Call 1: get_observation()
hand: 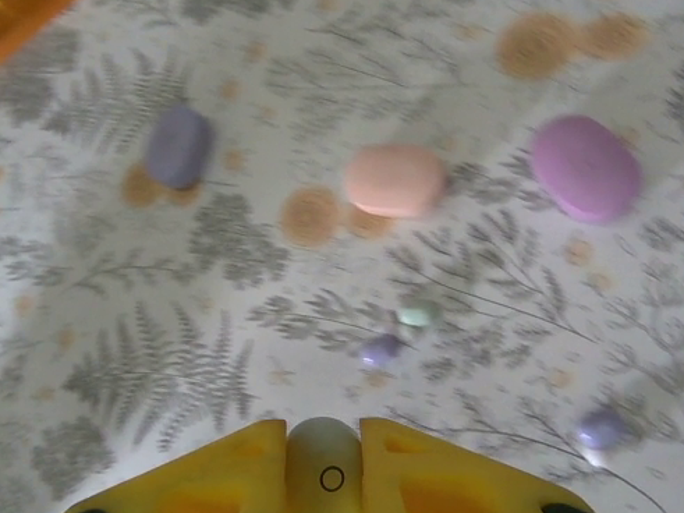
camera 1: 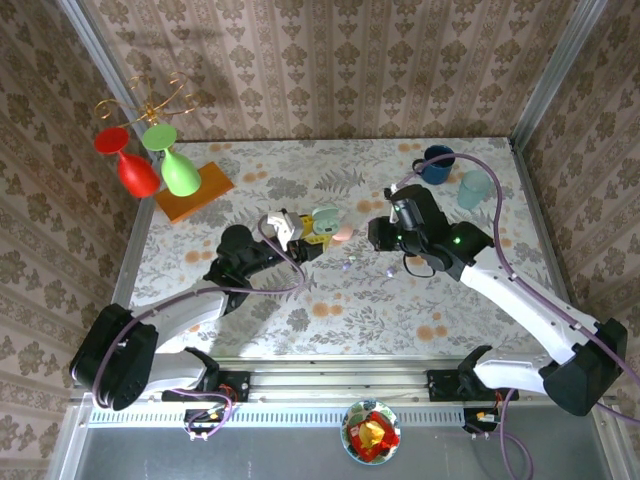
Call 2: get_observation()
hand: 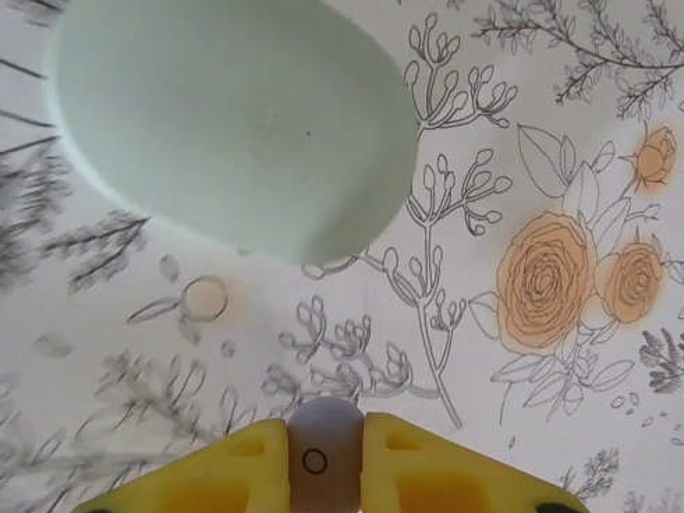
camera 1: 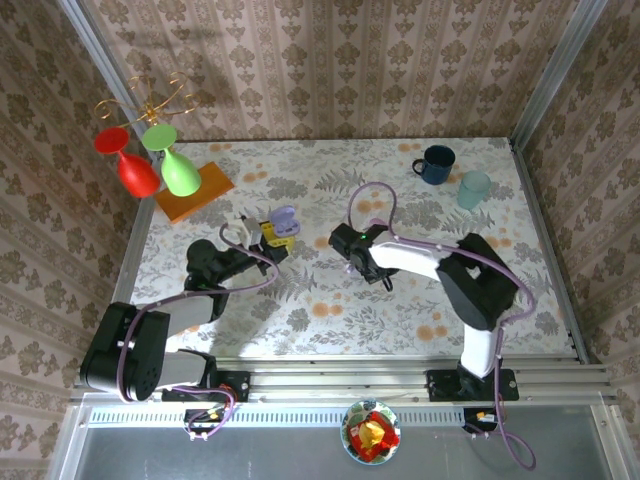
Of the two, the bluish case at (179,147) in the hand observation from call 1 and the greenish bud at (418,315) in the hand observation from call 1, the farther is the bluish case.
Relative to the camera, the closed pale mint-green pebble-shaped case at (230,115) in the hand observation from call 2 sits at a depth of 75 mm.
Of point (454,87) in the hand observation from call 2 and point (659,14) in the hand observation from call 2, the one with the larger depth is point (659,14) in the hand observation from call 2.
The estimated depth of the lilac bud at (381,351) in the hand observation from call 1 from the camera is 306 mm.
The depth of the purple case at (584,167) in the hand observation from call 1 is 278 mm.
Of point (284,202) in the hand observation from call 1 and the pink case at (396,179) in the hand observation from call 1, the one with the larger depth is point (284,202) in the hand observation from call 1.
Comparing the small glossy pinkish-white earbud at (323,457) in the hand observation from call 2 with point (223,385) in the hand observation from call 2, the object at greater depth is point (223,385) in the hand observation from call 2.
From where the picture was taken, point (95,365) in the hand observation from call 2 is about 97 mm away.
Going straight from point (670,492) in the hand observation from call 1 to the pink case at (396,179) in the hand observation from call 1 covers 202 mm.
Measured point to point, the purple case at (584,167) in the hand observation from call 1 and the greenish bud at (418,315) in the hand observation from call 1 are 114 mm apart.
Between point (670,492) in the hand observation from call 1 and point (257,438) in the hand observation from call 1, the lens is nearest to point (257,438) in the hand observation from call 1.
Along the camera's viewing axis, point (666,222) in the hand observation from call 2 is 179 mm out.
